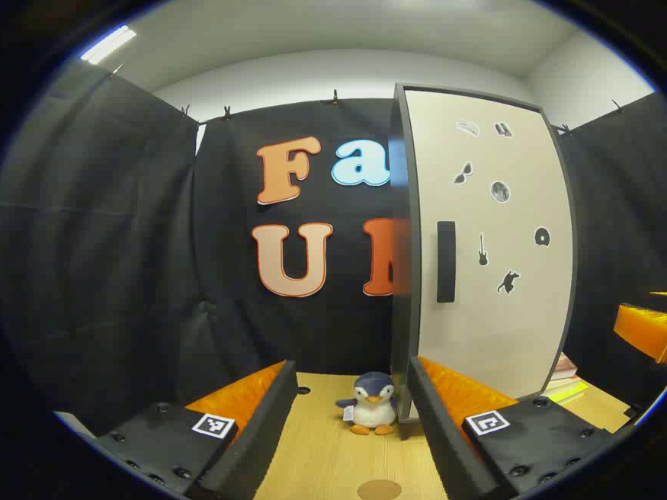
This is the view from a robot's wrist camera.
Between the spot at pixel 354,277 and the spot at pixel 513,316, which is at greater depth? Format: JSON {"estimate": "spot at pixel 354,277"}
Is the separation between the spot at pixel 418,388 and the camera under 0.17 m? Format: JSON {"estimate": true}
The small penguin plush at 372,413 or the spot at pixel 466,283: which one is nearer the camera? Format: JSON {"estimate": "spot at pixel 466,283"}
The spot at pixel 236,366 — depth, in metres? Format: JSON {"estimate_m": 0.966}
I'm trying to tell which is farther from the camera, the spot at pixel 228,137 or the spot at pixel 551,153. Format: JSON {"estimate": "spot at pixel 228,137"}
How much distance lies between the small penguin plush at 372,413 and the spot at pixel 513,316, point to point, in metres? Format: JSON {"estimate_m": 0.448}
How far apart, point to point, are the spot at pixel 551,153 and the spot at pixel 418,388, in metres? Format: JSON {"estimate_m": 0.618}
